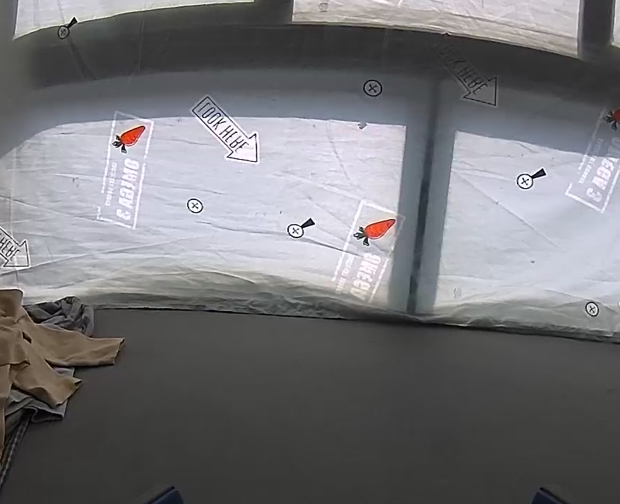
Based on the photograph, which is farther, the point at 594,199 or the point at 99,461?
the point at 594,199

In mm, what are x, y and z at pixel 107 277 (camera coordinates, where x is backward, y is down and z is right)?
(-995, 37, -400)

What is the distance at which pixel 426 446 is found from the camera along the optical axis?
593 mm

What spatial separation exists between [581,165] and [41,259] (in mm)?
1009

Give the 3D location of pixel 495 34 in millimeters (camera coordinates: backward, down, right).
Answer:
(-788, -375, 291)

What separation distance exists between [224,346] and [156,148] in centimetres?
37.7

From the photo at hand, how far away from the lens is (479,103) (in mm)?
818

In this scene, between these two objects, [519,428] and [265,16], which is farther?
[265,16]

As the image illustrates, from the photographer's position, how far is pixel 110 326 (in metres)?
0.898

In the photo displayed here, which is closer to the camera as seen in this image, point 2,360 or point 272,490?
point 272,490

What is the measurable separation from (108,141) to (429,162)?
572mm

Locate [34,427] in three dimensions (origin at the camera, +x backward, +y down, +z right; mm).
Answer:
(-605, 211, -372)

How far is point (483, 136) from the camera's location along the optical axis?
0.833m

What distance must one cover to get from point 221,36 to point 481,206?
52.8cm

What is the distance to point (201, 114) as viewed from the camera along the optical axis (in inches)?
34.85

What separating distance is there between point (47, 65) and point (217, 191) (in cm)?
43.0

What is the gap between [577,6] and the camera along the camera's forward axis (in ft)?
2.469

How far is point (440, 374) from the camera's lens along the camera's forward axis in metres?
0.759

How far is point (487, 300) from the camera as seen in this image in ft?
3.035

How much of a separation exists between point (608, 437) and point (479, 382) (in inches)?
8.41

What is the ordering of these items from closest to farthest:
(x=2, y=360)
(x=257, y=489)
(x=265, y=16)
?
(x=257, y=489), (x=2, y=360), (x=265, y=16)

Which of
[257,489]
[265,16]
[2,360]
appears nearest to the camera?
[257,489]

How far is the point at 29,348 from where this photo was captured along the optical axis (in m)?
0.694
